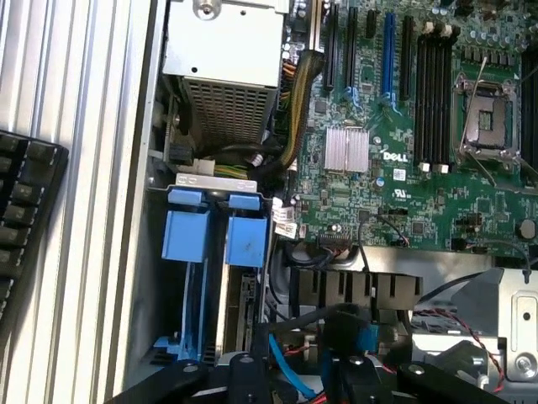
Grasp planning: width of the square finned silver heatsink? 44 millimeters.
